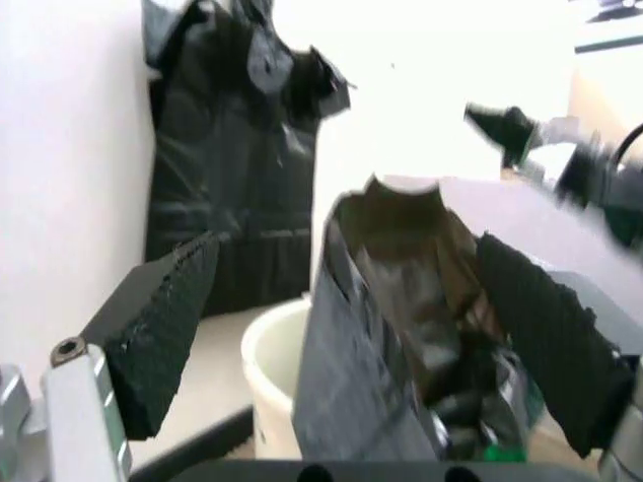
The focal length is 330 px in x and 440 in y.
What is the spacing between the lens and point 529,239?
710 mm

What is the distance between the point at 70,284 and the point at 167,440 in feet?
0.775

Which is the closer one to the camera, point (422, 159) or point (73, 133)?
point (73, 133)

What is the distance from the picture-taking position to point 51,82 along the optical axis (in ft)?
1.202

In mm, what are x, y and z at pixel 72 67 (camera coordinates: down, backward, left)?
(-152, -380, 291)

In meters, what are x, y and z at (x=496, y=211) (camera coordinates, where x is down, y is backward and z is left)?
(-0.050, -0.750, -0.400)

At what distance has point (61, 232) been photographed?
384 mm

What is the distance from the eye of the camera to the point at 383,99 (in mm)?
927

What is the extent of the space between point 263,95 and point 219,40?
8.8 centimetres

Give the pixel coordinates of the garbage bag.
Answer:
(403,334)

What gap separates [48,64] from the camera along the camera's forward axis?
36.3cm

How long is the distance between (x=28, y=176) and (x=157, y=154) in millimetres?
133

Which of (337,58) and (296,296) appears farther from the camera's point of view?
(337,58)

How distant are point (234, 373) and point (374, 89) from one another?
25.34 inches

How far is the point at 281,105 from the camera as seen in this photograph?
21.34 inches

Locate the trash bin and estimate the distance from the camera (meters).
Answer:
(273, 355), 0.365 meters

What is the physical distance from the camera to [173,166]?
0.442 m

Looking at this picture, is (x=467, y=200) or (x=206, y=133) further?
(x=467, y=200)

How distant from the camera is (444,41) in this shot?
4.075ft
